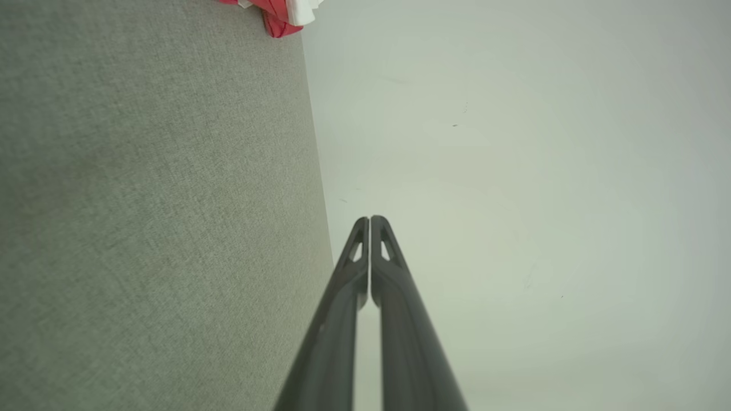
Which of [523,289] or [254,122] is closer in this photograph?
[254,122]

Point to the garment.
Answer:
(280, 14)

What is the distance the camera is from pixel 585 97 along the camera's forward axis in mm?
491

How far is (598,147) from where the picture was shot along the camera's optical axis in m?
0.51

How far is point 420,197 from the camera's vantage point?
23.95 inches

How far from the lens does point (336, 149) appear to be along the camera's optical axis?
60.4 cm

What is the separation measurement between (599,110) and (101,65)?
26.59 inches

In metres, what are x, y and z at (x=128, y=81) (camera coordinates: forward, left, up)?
(0.133, 0.120, 0.069)

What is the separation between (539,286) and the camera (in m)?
0.64

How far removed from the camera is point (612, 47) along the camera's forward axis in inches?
17.64

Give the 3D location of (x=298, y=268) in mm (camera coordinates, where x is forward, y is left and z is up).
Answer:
(385, 95, -69)

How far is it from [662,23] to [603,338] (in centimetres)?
68.6

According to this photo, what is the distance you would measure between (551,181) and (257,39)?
575mm

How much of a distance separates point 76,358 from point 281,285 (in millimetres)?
213

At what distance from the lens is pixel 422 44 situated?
1.671 feet

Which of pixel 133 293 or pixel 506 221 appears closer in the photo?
pixel 133 293

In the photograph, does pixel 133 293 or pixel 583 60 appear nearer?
pixel 133 293

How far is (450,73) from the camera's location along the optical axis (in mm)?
528
